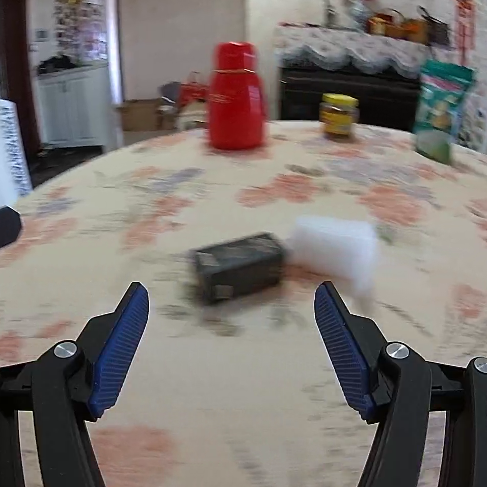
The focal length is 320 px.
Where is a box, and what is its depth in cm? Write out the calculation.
Position in the image: (244, 266)
Edge pixels: (196, 278), (284, 256)
Apparent size = √((284 − 196)² + (278 − 256)²) = 91 px
True size ≈ 8.3 cm
Distance = focal length × true size / apparent size = 320 × 8.3 / 91 = 29.2 cm
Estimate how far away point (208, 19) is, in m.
3.481
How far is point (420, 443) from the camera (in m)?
0.043
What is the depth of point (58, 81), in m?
2.776
